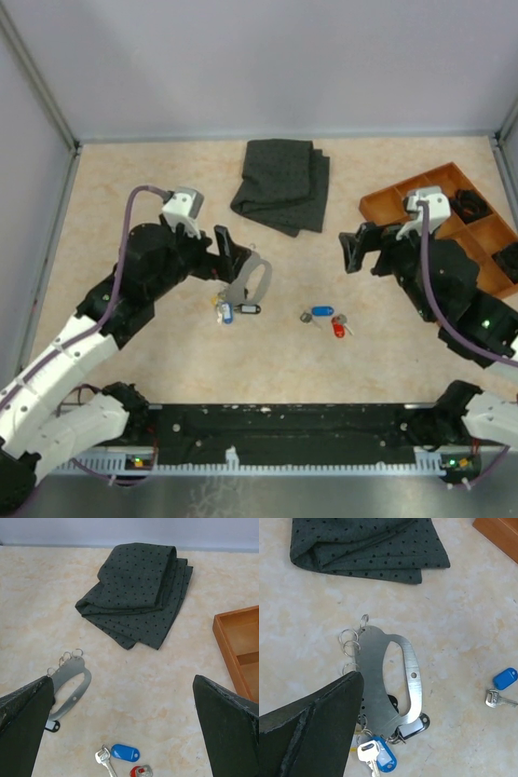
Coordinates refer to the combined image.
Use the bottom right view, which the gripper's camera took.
Compute the depth of the blue-headed key @ (376, 756) in camera coordinates. Round it. Tell me briefly.
The camera is 13in from the blue-headed key @ (376, 756).

hey which is further back, the spot at (291, 735) or the spot at (500, 669)
Tell me briefly.
The spot at (500, 669) is the farther one.

depth of the dark tag @ (412, 728)
Round it. Tell me briefly.
14in from the camera.

What depth does the camera see the spot at (376, 714) at? Round it. Tell me briefly.
That's 14in.

Report the depth value at the spot at (441, 669). Round it. Tell me briefly.
Around 15in.

Tell me the distance from the camera to the spot at (385, 647). Round it. Tell me briefly.
The depth is 15in.

How far back from the lens is the spot at (394, 635)? Round it. Tell me briefly.
The spot at (394, 635) sits about 15in away.

